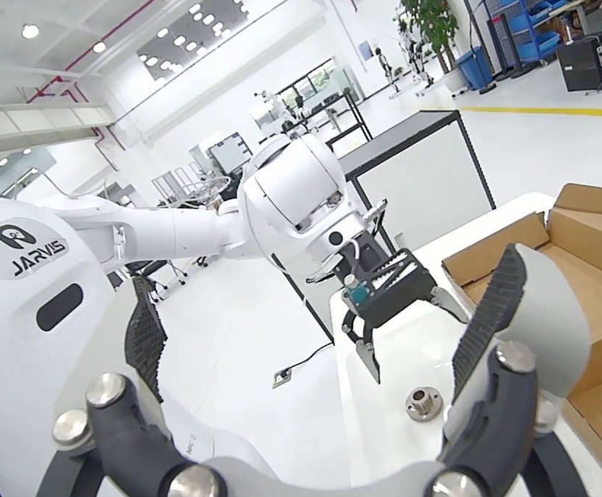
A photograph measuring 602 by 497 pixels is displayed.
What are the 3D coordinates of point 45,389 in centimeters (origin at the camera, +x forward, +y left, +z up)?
(32.6, 23.1, -12.7)

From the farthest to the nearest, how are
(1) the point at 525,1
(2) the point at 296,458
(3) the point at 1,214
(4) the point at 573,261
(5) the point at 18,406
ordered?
(1) the point at 525,1 → (2) the point at 296,458 → (4) the point at 573,261 → (3) the point at 1,214 → (5) the point at 18,406

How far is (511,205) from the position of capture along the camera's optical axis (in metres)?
0.837

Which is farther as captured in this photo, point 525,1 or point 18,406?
point 525,1

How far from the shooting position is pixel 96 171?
636.0cm

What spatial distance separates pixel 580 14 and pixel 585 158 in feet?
6.258

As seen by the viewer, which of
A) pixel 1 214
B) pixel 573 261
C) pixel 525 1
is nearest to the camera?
pixel 1 214

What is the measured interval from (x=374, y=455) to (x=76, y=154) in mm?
7246

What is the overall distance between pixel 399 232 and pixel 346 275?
2.597ft

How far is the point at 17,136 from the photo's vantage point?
5.628 m

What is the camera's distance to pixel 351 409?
0.577m

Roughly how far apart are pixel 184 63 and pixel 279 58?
164.1 cm

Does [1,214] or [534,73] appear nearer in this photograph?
[1,214]

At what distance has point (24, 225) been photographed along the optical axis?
368 mm

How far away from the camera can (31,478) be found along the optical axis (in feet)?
1.028

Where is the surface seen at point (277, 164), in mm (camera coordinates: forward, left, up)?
(390, 30, 91)

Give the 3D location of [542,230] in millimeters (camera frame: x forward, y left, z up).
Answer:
(639, -461, 35)

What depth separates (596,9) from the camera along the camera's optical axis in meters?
2.858

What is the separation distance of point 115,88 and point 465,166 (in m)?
6.980

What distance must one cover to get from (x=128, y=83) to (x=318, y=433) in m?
6.823

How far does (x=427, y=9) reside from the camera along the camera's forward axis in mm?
4140

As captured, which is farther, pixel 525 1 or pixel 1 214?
pixel 525 1

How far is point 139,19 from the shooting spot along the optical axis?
5.974 metres
